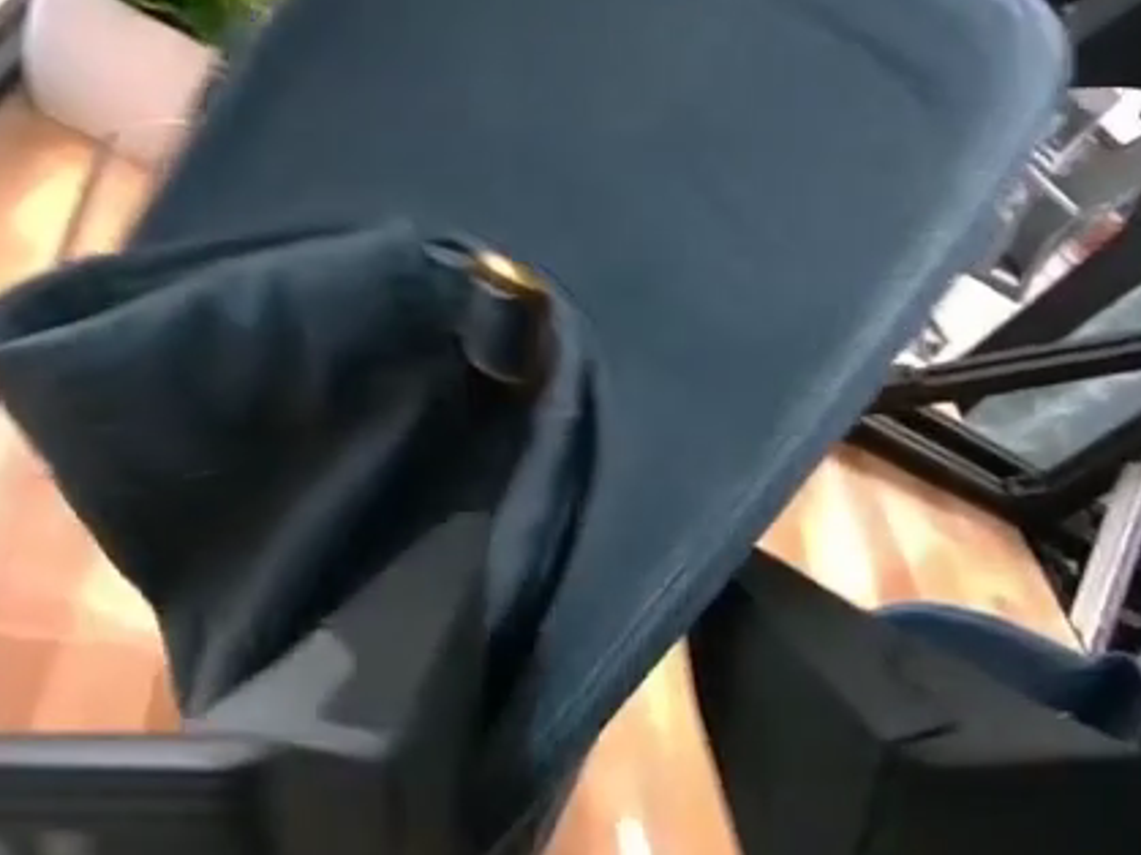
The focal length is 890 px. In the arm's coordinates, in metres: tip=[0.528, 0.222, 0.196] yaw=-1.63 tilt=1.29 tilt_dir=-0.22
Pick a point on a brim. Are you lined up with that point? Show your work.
Brim: pixel (733, 213)
Going straight down, the gripper lands at: (600, 565)
Gap right in the image ≈ -0.004 m
Gap up in the image ≈ 0.021 m
Image right, in the arm's axes = (cos(yaw), sin(yaw)) = (cos(-1.63), sin(-1.63)) = (-0.059, -0.998)
Image up, in the arm's axes = (-sin(yaw), cos(yaw)) = (0.998, -0.059)
Move = gap right × image right + gap up × image up = -0.004 × (-0.059, -0.998) + 0.021 × (0.998, -0.059) = (0.021, 0.003) m
Target = tip + move = (0.528, 0.222) + (0.021, 0.003) = (0.549, 0.225) m
Distance to move = √(0.021² + 0.003²) = 0.021 m
Lined up (within 0.02 m)? 0.021 ≥ 0.02, so no
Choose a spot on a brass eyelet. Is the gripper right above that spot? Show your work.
Brass eyelet: pixel (510, 322)
Going straight down, the gripper lands at: (600, 565)
Gap right in the image ≈ -0.019 m
Gap up in the image ≈ 0.022 m
Image right, in the arm's axes = (cos(yaw), sin(yaw)) = (cos(-1.63), sin(-1.63)) = (-0.059, -0.998)
Image up, in the arm's axes = (-sin(yaw), cos(yaw)) = (0.998, -0.059)
Move = gap right × image right + gap up × image up = -0.019 × (-0.059, -0.998) + 0.022 × (0.998, -0.059) = (0.023, 0.018) m
Target = tip + move = (0.528, 0.222) + (0.023, 0.018) = (0.551, 0.240) m
Distance to move = √(0.023² + 0.018²) = 0.029 m
Lined up (within 0.02 m)? 0.029 ≥ 0.02, so no
